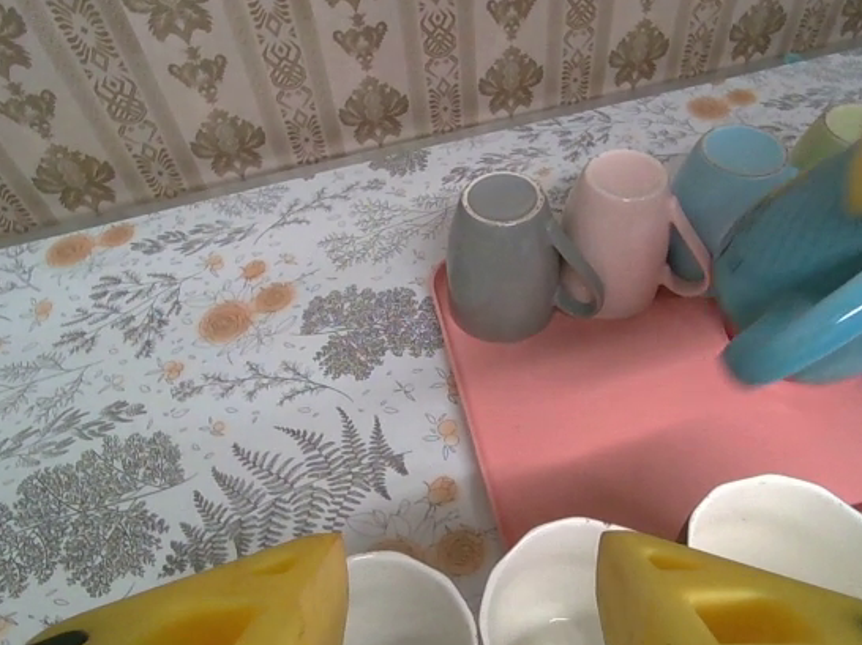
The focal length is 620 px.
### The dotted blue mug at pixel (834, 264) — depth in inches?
7.6in.

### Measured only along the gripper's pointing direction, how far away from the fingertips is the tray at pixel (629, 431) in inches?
10.3in.

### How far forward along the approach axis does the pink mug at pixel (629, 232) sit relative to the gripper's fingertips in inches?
12.4in.

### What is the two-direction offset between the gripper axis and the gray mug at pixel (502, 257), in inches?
Right by 0.9in, down by 2.1in.

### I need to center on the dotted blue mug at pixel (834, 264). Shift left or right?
Right.

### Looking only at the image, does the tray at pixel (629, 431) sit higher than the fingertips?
Yes.

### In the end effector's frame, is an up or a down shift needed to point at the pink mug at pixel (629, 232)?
Down.

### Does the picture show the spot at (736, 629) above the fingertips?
No.

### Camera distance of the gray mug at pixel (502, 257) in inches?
15.2in.

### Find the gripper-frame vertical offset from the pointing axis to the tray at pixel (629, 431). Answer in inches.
Down by 6.2in.

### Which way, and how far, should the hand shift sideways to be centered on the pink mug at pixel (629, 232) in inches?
Right by 4.2in.

